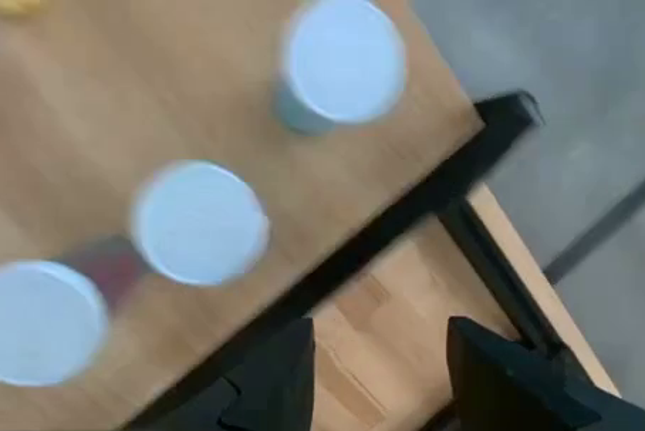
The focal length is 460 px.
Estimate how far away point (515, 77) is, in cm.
118.0
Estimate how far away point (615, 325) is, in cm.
138.3
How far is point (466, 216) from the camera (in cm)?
32.9
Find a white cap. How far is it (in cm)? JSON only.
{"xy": [30, 320], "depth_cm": 9.4}
